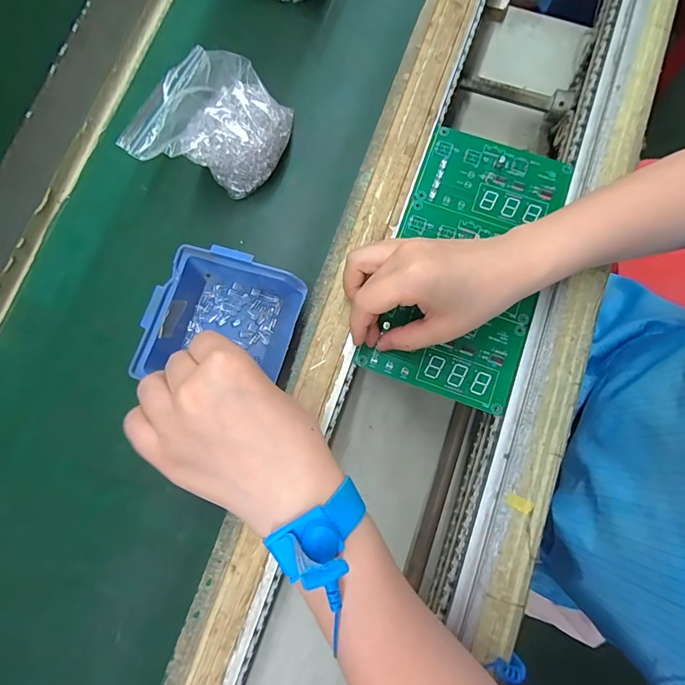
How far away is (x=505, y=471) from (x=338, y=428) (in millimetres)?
167

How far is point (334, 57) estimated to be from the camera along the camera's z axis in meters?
0.375

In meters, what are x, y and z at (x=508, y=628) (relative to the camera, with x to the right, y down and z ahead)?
(0.114, 0.197, 0.278)

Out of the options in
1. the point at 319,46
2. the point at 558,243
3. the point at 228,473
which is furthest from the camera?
the point at 319,46

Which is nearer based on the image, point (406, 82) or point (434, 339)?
point (434, 339)

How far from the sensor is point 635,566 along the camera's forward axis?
0.746ft

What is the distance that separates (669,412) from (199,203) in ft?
1.215

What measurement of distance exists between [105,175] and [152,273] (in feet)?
0.330

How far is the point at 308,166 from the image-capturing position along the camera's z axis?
34.7 cm

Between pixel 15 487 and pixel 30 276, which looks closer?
pixel 15 487

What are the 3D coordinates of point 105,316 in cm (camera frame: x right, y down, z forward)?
(-19.1, -2.1, 32.6)

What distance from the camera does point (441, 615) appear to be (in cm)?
29.3

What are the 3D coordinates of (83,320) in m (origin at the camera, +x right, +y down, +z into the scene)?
(-0.208, -0.018, 0.324)

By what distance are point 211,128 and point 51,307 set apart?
0.629ft

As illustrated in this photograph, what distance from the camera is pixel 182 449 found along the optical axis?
0.646 feet

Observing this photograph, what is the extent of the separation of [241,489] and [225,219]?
0.233m

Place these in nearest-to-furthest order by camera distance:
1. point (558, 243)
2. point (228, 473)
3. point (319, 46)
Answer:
point (228, 473)
point (558, 243)
point (319, 46)

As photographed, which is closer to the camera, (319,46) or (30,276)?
(30,276)

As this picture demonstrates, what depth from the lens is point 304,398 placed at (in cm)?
31.0

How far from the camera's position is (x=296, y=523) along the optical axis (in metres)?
0.188

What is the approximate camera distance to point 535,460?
0.982ft

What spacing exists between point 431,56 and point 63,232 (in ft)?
1.170

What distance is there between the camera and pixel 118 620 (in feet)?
0.931
